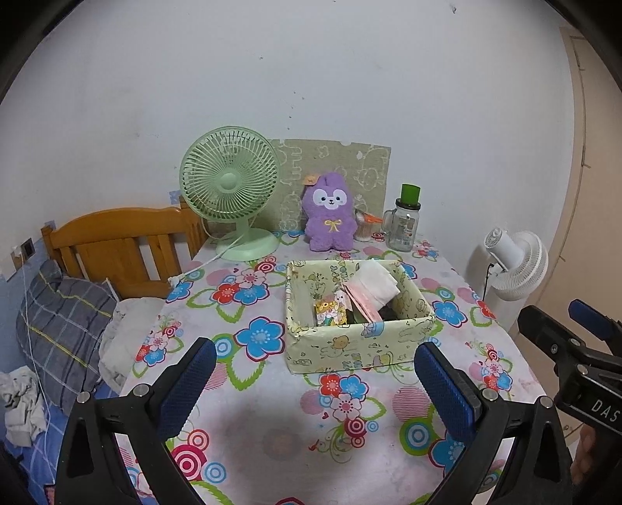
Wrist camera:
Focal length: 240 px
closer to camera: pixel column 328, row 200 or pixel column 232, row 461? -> Pixel column 232, row 461.
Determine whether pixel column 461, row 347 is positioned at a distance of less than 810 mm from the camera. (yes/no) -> Yes.
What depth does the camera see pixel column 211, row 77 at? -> 464 mm.
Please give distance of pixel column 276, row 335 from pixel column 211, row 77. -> 700 mm.
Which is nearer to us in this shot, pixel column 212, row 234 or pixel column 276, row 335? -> Pixel column 276, row 335.
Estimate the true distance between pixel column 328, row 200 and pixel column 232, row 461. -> 595 mm.
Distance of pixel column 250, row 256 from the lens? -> 587 mm.
